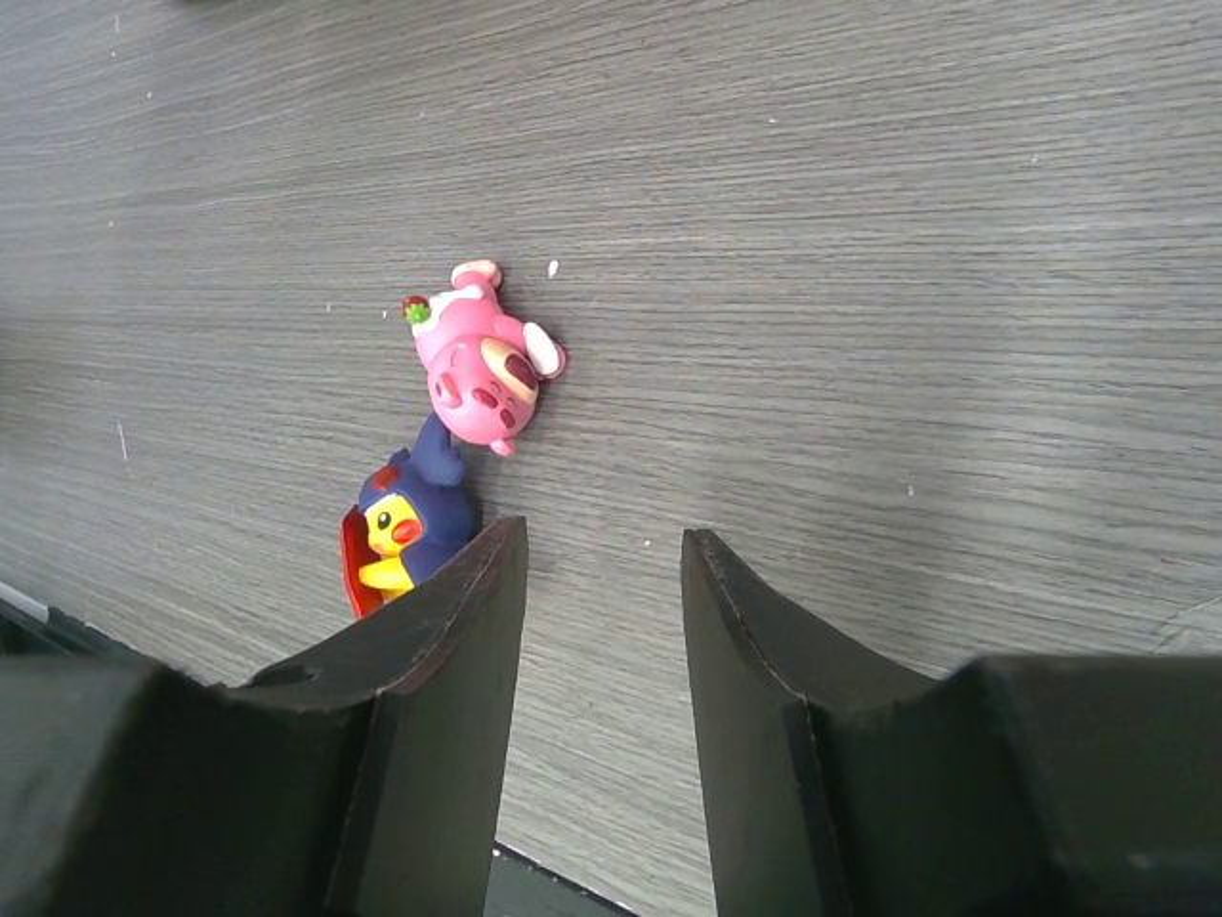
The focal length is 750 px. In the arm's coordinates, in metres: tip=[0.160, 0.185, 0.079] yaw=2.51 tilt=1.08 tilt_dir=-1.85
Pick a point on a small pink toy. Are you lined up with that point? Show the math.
Small pink toy: pixel (485, 358)
Going straight down, the gripper lands at: (739, 544)
Offset right in the image ~ -0.067 m
Offset up in the image ~ 0.054 m
Image right, in the arm's axes = (cos(yaw), sin(yaw)) = (cos(2.51), sin(2.51)) = (-0.807, 0.590)
Image up, in the arm's axes = (-sin(yaw), cos(yaw)) = (-0.590, -0.807)
Move = offset right * image right + offset up * image up = -0.067 * (-0.807, 0.590) + 0.054 * (-0.590, -0.807) = (0.022, -0.083) m
New position = tip + move = (0.160, 0.185) + (0.022, -0.083) = (0.182, 0.102) m
Length of the move = sqrt(0.022**2 + (-0.083)**2) = 0.086 m
Lined up (within 0.02 m)? 0.086 >= 0.02, so no
